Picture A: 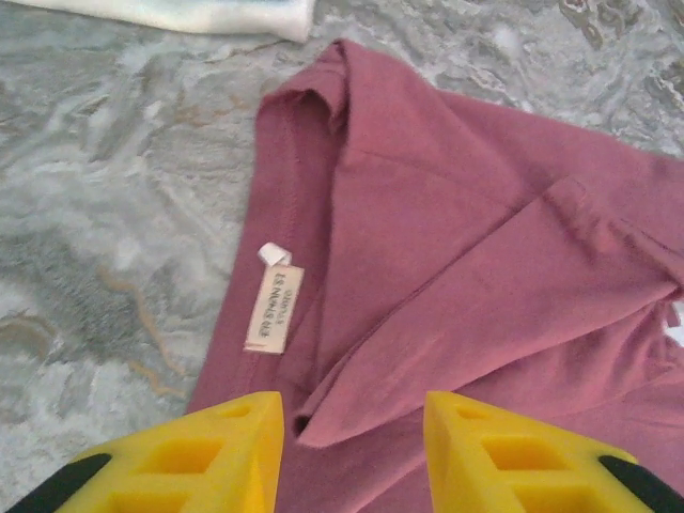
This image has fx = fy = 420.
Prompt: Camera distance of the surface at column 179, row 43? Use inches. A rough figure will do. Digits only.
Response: 9

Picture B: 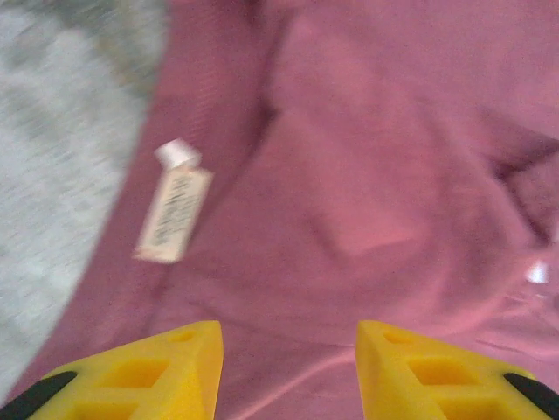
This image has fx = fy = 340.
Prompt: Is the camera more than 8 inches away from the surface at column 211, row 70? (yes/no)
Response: No.

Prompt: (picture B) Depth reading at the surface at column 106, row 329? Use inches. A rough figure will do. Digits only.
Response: 5

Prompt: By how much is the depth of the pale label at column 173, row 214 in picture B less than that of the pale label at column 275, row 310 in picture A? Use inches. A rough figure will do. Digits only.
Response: 2

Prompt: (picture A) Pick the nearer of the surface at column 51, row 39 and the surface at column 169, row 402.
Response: surface at column 169, row 402

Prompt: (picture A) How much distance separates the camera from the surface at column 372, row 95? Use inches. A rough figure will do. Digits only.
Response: 8

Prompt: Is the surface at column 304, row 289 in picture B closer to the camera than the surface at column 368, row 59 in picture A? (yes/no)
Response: Yes.

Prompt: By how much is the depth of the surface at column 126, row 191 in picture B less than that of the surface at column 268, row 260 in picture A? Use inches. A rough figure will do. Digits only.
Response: 2

